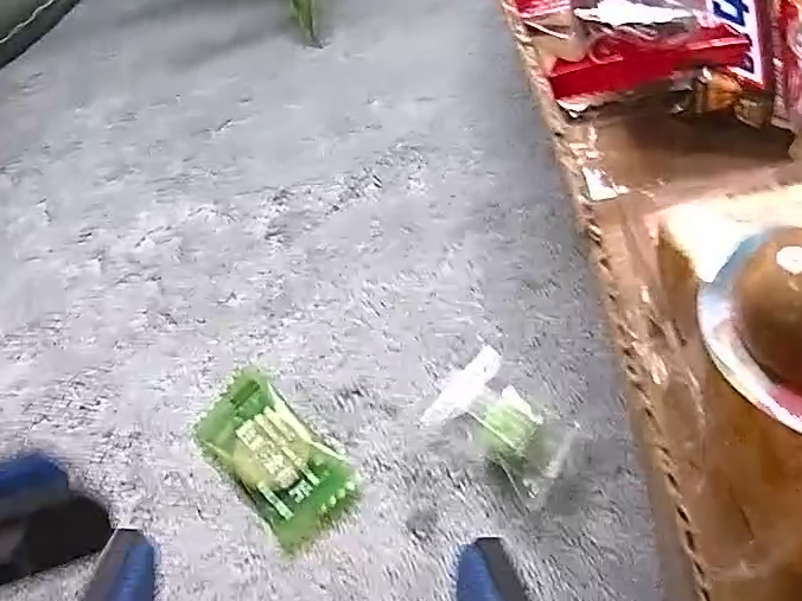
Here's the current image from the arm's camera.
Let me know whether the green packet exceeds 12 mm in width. yes
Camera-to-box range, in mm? approximately 106 mm
